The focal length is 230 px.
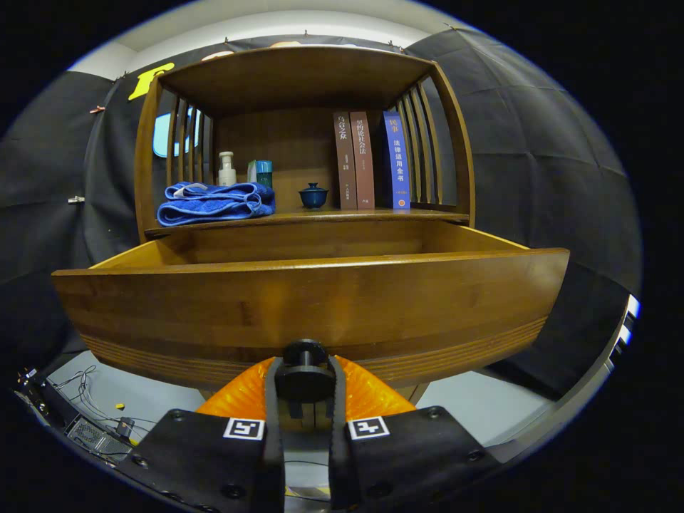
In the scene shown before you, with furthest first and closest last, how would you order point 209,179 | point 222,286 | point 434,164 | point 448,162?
point 448,162 → point 209,179 → point 434,164 → point 222,286

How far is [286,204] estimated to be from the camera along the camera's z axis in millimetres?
627

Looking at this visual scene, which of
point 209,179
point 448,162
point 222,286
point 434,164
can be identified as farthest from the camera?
point 448,162

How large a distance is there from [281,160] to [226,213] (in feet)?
1.208

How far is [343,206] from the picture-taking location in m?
0.498

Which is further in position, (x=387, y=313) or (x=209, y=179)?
(x=209, y=179)

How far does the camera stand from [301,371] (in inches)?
4.11

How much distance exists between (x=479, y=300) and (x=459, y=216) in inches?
9.11

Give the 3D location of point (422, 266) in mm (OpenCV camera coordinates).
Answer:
(50, 6, 138)

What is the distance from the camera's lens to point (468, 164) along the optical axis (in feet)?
1.031

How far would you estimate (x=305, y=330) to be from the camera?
0.455 feet

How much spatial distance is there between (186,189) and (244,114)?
44.0 centimetres

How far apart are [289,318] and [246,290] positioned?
0.109ft

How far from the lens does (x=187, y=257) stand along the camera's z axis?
373 millimetres

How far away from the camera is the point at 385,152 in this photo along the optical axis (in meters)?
0.487

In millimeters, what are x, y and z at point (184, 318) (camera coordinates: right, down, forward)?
(-105, 48, 126)

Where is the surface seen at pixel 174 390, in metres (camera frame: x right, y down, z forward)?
(-0.379, 0.366, 0.352)

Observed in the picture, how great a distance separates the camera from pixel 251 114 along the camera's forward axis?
53.3 centimetres

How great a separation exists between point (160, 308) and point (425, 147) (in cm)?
54.2

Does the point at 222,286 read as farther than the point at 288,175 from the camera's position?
No

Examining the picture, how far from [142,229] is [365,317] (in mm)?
357

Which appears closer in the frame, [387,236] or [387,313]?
[387,313]

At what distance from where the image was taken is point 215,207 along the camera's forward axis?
0.297 meters
